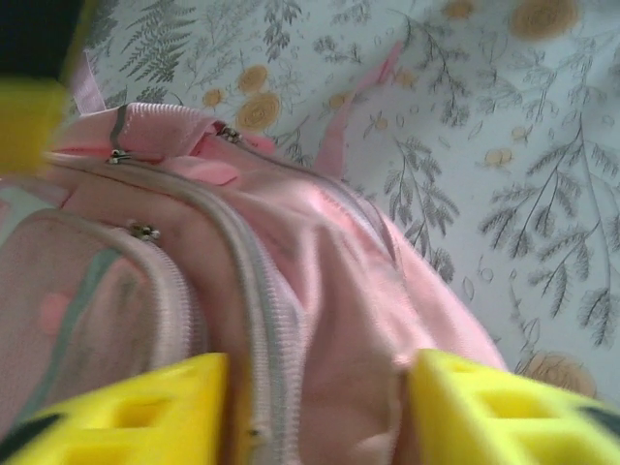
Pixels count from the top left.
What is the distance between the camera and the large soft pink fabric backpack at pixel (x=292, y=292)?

3.9 inches

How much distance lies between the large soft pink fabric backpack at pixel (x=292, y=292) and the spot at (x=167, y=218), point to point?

2.0 inches

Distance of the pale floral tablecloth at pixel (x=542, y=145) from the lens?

8.0 inches

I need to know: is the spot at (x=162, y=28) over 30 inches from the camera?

no

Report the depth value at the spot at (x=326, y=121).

10.5 inches

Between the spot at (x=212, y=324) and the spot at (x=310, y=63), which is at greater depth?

the spot at (x=310, y=63)

